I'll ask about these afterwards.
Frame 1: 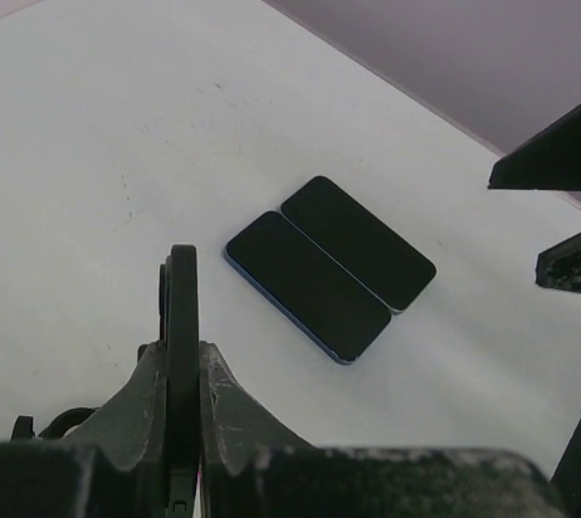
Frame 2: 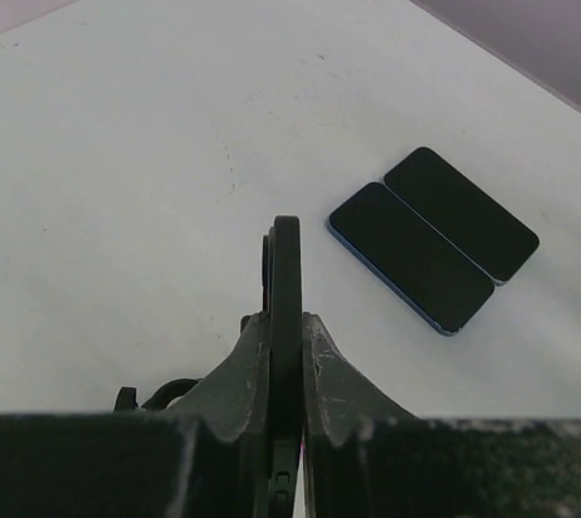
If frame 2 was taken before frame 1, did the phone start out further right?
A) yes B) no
A)
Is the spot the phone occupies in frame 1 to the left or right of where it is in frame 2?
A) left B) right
A)
